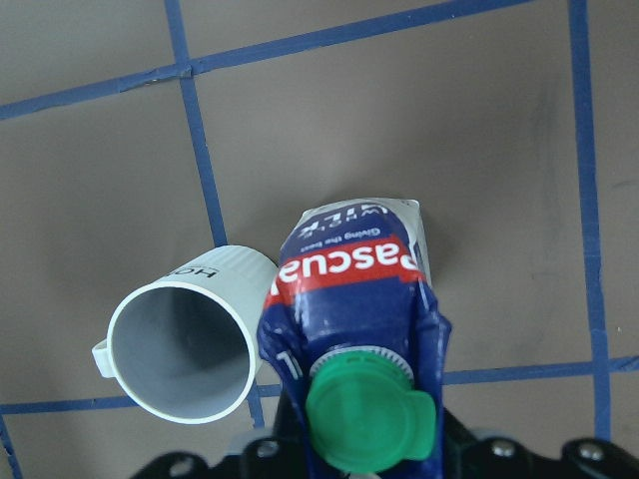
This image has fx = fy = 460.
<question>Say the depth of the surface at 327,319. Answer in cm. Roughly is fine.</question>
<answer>About 13 cm from the camera.</answer>
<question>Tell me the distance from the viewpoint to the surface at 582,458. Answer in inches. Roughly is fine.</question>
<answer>About 4 in from the camera.</answer>
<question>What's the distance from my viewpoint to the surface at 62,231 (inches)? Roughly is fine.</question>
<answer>It's about 14 in away.</answer>
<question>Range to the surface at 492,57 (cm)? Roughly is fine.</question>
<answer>Depth: 27 cm.</answer>
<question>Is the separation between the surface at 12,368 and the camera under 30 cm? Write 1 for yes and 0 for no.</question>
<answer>0</answer>
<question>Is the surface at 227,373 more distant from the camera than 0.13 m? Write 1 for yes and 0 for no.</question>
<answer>1</answer>
